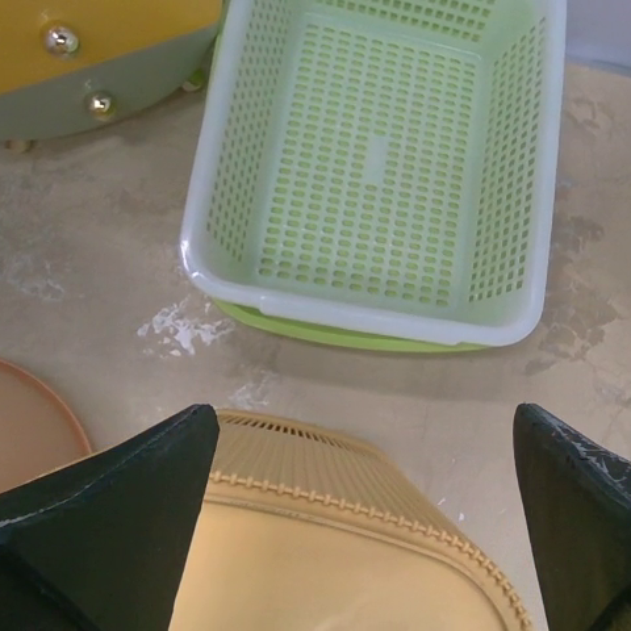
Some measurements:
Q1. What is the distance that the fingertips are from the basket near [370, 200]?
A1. 402 mm.

